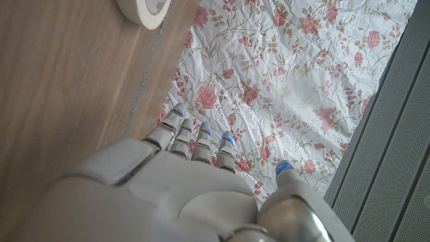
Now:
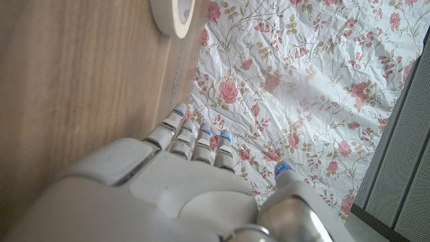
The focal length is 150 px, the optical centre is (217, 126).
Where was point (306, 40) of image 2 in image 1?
[285, 61]
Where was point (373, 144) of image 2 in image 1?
[335, 165]
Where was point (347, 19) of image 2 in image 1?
[320, 49]
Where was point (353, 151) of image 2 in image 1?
[317, 170]
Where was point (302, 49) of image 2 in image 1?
[280, 68]
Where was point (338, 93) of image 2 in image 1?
[308, 114]
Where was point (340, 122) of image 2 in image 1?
[308, 142]
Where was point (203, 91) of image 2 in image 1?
[182, 92]
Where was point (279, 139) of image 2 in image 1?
[251, 151]
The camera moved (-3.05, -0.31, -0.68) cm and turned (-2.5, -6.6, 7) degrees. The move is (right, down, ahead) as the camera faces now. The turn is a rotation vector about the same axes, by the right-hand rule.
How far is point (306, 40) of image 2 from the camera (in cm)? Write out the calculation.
Same point in image 1: (285, 61)
Lens distortion: small, but non-square pixels can throw off triangulation
Depth by eye ≈ 56.3 cm
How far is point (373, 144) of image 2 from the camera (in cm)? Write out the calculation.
Same point in image 1: (335, 165)
Lens distortion: small
With the camera's turn undone = (335, 165) rotated by (2.5, 6.6, -7) degrees = (369, 145)
Disparity in x = 369 - 373 = -4 px, too small to triangulate
Depth by eye ≈ 64.3 cm
